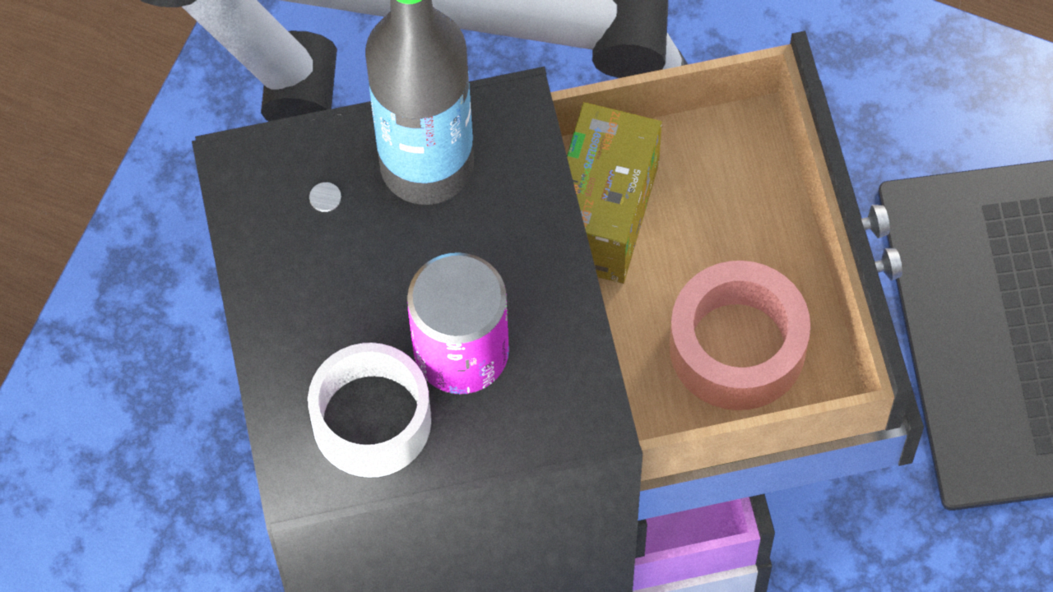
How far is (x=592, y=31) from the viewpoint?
2.531 metres

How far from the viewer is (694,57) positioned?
2.886m

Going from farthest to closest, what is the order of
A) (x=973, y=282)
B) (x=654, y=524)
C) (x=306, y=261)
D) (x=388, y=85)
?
(x=973, y=282) → (x=654, y=524) → (x=306, y=261) → (x=388, y=85)

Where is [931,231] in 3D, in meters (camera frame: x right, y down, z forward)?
(0.396, -0.063, 2.792)

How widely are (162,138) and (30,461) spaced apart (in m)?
0.360

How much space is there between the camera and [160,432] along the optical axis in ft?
8.957

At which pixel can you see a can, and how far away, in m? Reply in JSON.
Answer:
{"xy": [459, 322], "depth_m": 2.127}

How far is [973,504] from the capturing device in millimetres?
2680

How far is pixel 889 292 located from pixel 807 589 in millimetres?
315

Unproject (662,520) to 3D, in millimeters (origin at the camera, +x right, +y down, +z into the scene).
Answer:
(123, 203, 2577)

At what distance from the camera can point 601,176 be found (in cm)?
230.9

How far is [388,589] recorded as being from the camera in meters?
2.365

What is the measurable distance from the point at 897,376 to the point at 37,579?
35.02 inches

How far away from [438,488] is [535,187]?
10.52 inches

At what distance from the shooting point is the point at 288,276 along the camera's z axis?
2264 mm

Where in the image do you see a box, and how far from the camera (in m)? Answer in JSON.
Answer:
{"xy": [613, 182], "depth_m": 2.307}

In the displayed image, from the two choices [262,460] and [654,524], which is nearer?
[262,460]

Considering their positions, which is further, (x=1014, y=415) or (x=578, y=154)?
(x=1014, y=415)

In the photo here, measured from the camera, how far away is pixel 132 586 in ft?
8.754
